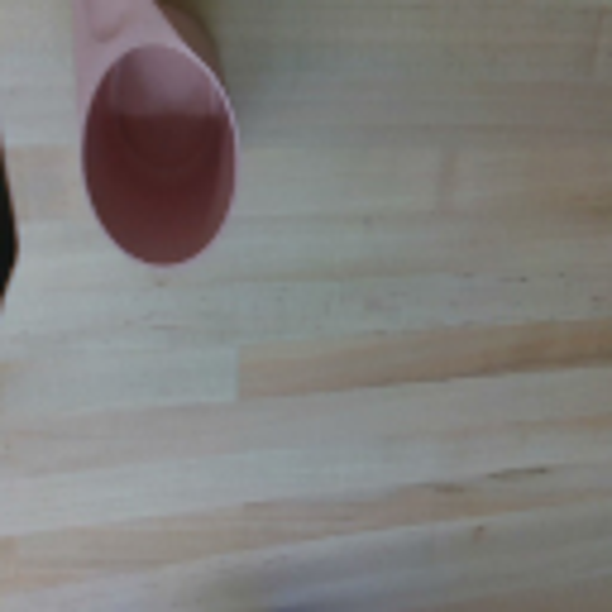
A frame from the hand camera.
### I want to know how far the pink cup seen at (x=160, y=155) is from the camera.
38.5 centimeters

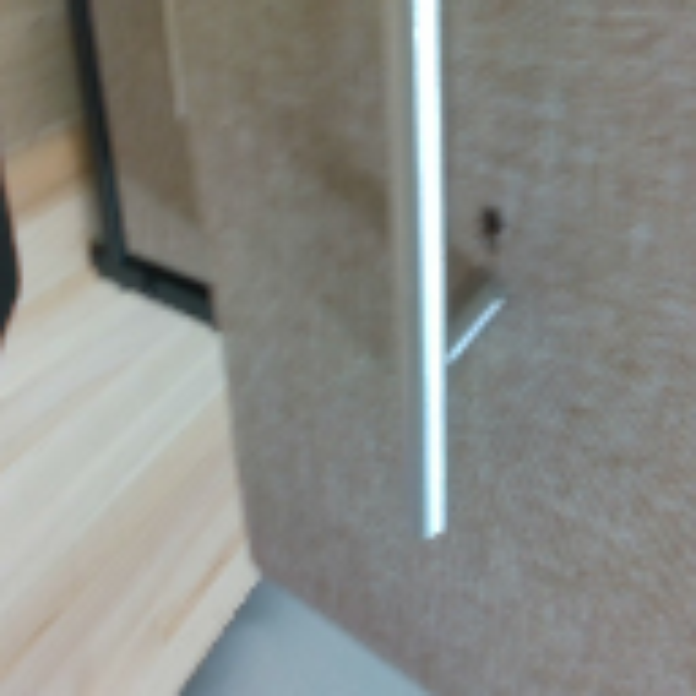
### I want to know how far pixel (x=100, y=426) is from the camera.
50.2 centimeters

